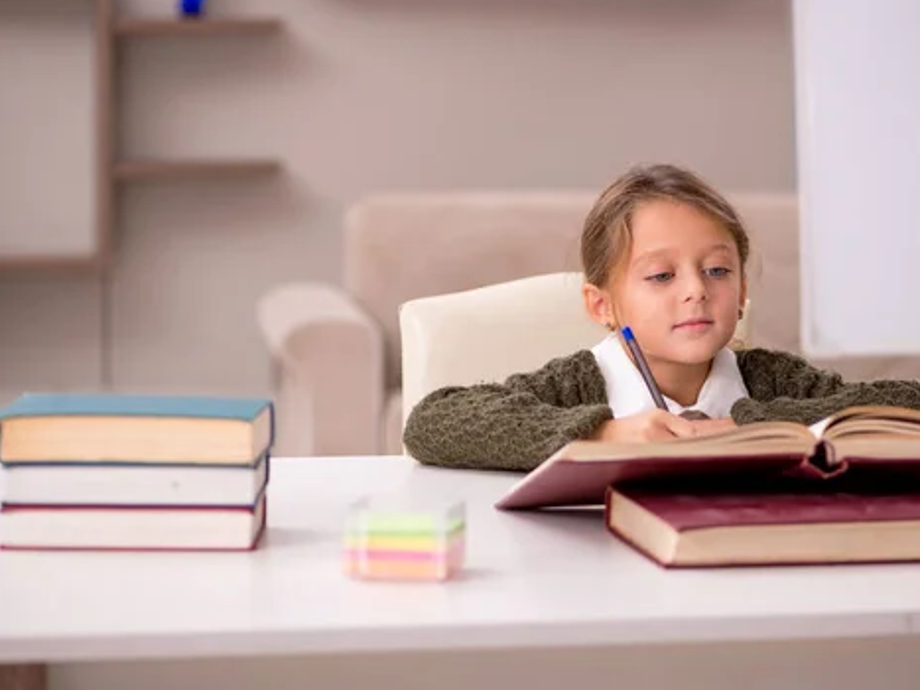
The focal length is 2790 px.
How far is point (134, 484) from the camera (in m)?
2.13
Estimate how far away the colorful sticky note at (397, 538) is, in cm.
204.0
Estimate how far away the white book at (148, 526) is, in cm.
213.2
